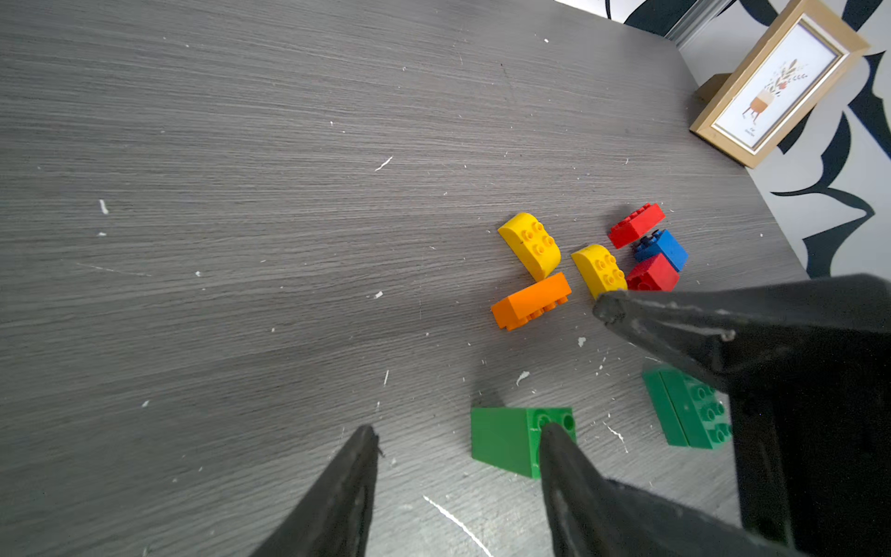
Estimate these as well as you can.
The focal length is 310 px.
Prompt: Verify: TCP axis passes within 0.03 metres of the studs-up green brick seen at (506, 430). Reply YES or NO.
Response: NO

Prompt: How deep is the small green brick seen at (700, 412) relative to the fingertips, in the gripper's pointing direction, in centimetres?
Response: ~12.0 centimetres

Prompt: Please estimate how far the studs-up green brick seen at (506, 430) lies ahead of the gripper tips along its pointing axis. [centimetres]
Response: ~6.2 centimetres

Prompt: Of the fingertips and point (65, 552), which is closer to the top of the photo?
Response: the fingertips

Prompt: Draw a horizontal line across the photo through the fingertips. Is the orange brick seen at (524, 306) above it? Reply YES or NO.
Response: YES

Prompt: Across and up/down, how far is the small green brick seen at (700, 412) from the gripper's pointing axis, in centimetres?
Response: right by 20.8 centimetres and down by 13.2 centimetres

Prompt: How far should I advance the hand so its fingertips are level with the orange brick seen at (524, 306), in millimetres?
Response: ~145 millimetres

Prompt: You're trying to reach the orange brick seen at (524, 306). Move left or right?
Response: right

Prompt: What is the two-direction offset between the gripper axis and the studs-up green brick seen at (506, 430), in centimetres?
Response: right by 3.1 centimetres and down by 7.5 centimetres

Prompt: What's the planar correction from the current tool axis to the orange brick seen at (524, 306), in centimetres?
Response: right by 5.6 centimetres and down by 4.9 centimetres

